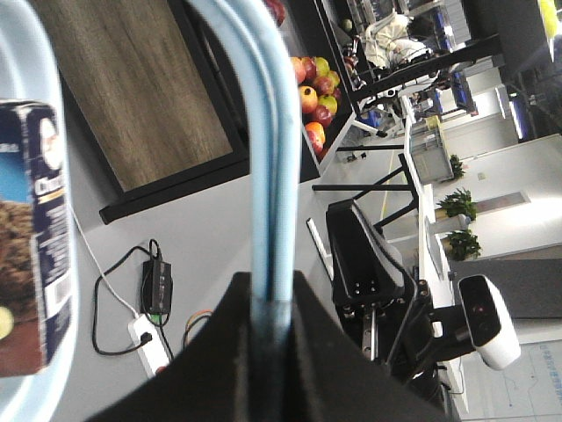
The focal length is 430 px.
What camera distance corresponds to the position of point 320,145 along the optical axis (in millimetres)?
1130

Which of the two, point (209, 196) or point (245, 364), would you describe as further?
point (209, 196)

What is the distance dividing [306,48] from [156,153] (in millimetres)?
657

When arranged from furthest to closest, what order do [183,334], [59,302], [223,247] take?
[223,247]
[183,334]
[59,302]

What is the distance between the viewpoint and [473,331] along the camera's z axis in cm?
30.8

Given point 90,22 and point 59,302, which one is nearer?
point 59,302

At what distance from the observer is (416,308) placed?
1.098ft

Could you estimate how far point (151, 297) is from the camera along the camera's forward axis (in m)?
1.40

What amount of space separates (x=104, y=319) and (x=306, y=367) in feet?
4.39

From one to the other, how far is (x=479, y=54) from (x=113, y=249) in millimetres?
1316

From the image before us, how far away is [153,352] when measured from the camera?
139.0 cm

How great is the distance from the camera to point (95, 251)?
4.303ft

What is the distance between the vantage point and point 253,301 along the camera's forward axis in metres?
0.10

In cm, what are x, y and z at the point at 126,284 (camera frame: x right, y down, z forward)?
(-45.7, 29.3, 138.0)

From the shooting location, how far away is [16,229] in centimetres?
19.7

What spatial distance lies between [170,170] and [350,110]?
725 millimetres

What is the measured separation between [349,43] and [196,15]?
4.187 feet

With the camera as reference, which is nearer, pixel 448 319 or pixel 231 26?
pixel 231 26

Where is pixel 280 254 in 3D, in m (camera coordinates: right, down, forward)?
(0.002, 0.013, 0.091)

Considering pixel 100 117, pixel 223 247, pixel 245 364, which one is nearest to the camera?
pixel 245 364

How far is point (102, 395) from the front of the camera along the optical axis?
120.4 centimetres

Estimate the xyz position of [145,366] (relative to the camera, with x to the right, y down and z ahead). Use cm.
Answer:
(-38.8, 54.1, 135.5)

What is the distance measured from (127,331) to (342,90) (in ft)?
3.60
